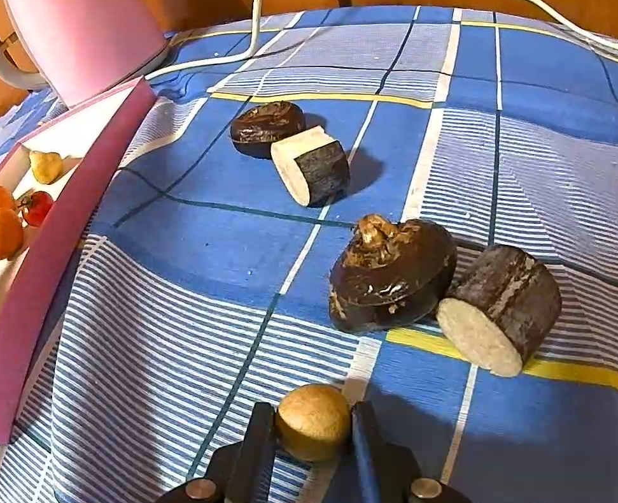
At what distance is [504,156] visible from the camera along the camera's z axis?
0.18 meters

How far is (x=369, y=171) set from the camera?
196 mm

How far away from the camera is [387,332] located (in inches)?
5.39

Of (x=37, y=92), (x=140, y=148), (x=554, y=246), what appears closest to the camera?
(x=554, y=246)

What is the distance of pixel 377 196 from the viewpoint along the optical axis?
0.602 feet

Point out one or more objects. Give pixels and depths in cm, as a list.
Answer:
- small round tan fruit (314, 426): 10.2 cm
- tray (66, 196): 20.2 cm

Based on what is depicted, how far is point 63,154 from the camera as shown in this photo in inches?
12.58

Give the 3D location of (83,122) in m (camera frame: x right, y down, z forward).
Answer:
(-0.217, -0.133, 0.323)

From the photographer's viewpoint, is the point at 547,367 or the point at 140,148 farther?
the point at 140,148

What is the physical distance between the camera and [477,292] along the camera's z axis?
104 millimetres

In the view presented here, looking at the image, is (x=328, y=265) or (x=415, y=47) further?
(x=415, y=47)

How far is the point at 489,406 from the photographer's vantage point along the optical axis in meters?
0.11

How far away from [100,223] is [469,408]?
0.19 meters

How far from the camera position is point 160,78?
34.9 centimetres

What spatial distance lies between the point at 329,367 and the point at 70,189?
188 mm

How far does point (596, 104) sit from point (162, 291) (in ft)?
0.95

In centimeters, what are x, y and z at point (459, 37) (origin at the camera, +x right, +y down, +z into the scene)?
(12.6, -18.9, 28.3)

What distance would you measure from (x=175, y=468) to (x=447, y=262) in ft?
0.38
